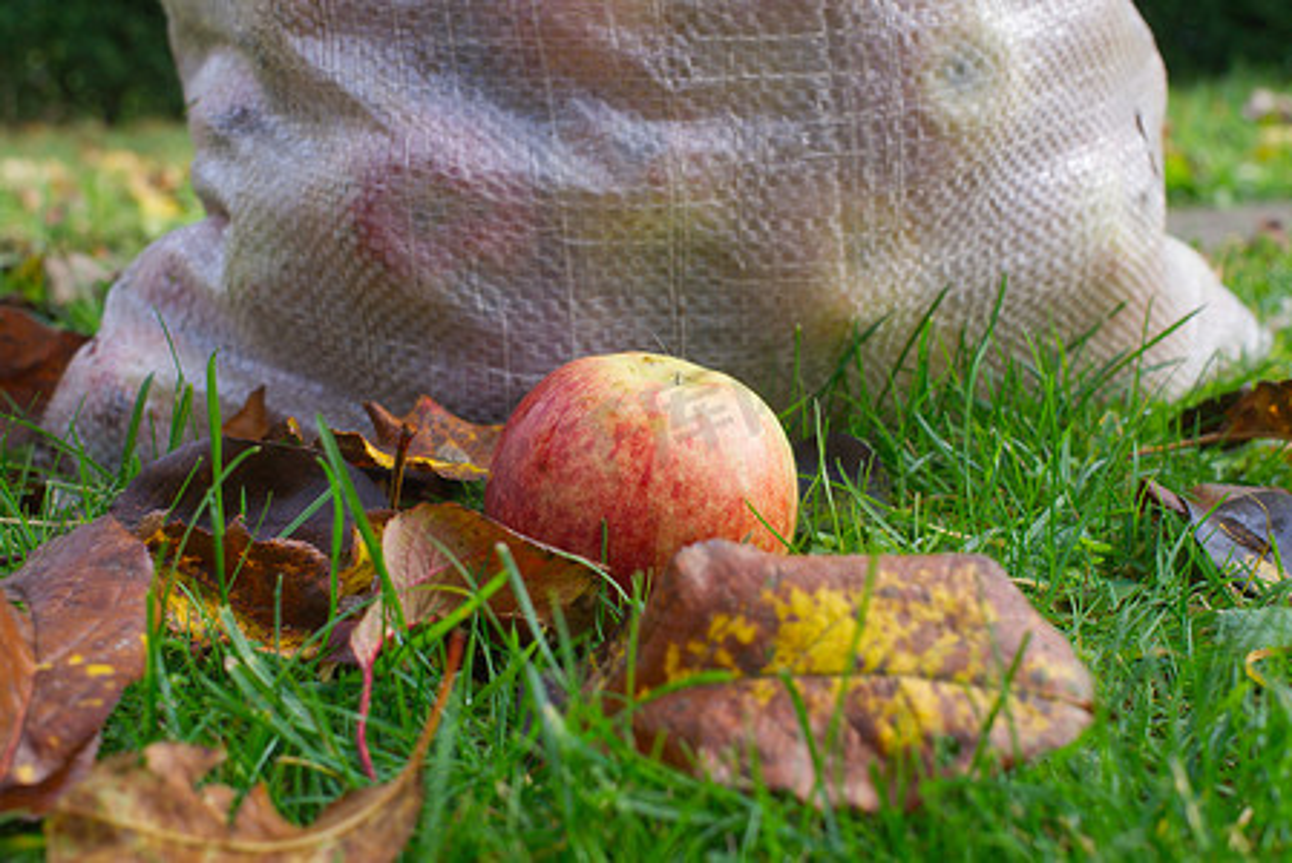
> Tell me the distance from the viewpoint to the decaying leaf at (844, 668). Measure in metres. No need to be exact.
0.36 meters
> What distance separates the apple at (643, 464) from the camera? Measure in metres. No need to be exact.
0.44 meters
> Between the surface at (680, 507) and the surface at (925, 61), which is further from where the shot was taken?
the surface at (925, 61)
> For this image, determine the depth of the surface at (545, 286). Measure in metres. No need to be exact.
0.54 meters
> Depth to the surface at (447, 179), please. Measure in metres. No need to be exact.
0.53 meters
